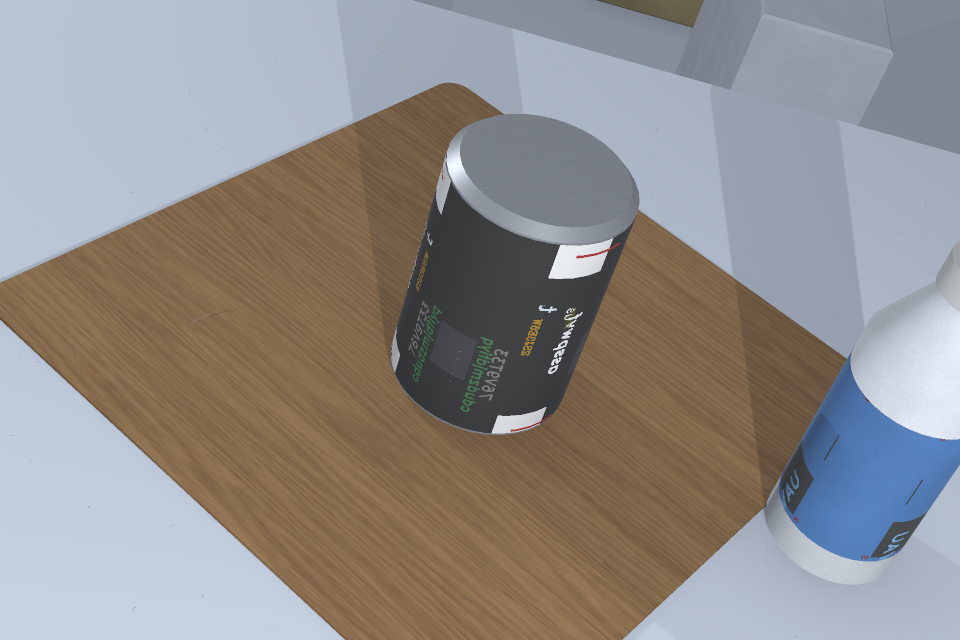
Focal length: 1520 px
> how much farther is the spot at (783, 66) compared to the spot at (361, 136)
Give it in cm. Round it. Reply in plain English.
From the viewpoint, the spot at (783, 66) is farther than the spot at (361, 136) by approximately 126 cm.
> Which is the more faraway one, the spot at (864, 526) or the spot at (758, 57)? Reply in plain English.
Of the spot at (864, 526) and the spot at (758, 57), the more remote from the camera is the spot at (758, 57).
> Which is closer to where the photo was taken from, the spot at (517, 98) or the can at (511, 271)? Reply in plain English.
When the spot at (517, 98) and the can at (511, 271) are compared by distance to the camera, the closer is the can at (511, 271).
> Please report how much more distance separates the camera from the spot at (753, 11) than from the spot at (937, 355). Give it in cm. Round it. Reply in plain English.
The front-to-back separation from the spot at (937, 355) back to the spot at (753, 11) is 148 cm.
> How far is it from the can at (511, 271) over to the spot at (864, 526)? Give it in cm. Round it. Reply in plain English.
Between the can at (511, 271) and the spot at (864, 526), the distance is 17 cm.
